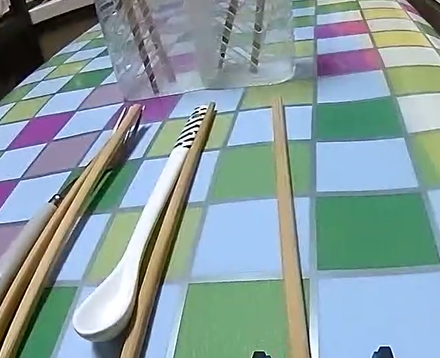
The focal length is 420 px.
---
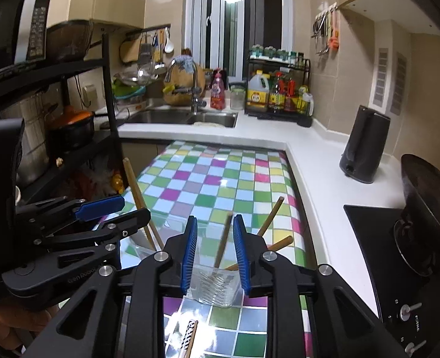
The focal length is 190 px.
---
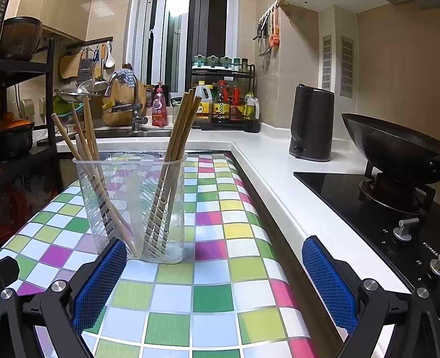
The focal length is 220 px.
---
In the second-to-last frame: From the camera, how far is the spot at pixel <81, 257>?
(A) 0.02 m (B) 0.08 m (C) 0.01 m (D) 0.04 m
B
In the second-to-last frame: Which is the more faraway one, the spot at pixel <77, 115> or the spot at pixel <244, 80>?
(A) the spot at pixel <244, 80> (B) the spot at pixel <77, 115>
A
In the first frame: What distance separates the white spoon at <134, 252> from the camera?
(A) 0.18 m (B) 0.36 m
A
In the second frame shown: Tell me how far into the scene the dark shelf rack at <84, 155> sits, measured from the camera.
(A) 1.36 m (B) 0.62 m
B
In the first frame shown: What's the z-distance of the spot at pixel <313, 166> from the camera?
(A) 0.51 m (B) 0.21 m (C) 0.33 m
B
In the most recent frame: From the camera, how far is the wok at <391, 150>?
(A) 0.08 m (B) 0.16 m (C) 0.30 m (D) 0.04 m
C
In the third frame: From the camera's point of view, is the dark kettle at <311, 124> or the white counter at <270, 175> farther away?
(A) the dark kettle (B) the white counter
A
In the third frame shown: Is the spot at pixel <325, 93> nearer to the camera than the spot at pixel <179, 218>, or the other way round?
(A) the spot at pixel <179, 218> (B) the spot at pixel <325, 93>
A
